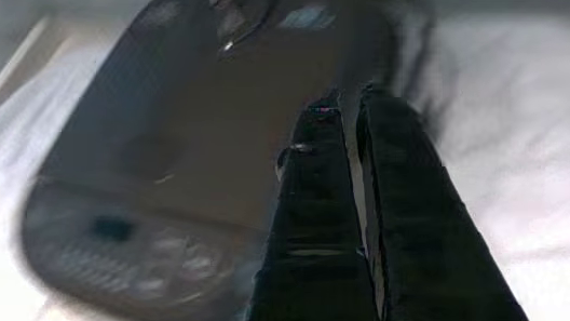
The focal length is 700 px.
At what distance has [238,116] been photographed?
1.626ft

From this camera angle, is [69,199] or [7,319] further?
[7,319]

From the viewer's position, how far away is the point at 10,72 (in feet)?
3.29

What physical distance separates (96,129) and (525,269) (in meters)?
0.36

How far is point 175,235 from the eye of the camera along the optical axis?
1.519ft

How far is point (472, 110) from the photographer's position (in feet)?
2.13

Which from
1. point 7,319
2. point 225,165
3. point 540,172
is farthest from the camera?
point 7,319

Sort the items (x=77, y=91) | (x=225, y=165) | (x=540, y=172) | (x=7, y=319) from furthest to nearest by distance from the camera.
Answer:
(x=77, y=91) → (x=7, y=319) → (x=540, y=172) → (x=225, y=165)

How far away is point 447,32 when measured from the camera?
715mm

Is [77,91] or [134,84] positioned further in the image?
[77,91]

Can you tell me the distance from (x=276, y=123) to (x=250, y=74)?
2.21 inches

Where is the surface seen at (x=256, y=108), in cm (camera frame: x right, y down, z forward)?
(-2.1, -3.7, 49.2)

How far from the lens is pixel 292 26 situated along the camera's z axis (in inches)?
20.59

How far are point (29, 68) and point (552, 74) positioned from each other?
0.73 m

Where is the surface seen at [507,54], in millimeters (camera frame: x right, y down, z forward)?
(216, -103, 665)

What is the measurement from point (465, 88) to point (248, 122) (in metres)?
0.27

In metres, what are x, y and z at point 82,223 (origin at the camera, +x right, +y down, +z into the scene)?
(-0.148, 0.045, 0.508)

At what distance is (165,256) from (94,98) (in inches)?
7.34

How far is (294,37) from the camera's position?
0.52 metres

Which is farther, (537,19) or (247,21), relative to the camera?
(537,19)

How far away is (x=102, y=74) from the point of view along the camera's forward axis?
0.60m

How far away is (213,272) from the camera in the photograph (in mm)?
438

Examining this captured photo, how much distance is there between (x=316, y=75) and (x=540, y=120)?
245 mm
